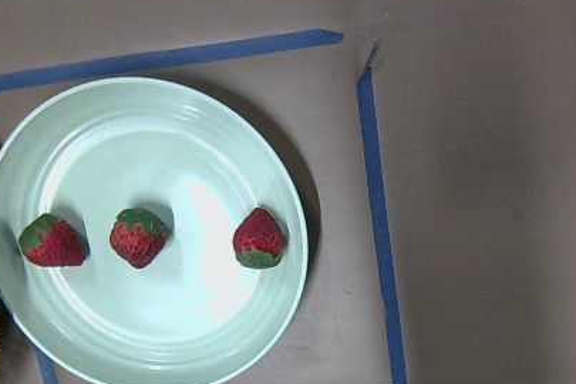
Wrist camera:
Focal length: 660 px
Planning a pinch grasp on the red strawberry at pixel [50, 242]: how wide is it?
3.1 centimeters

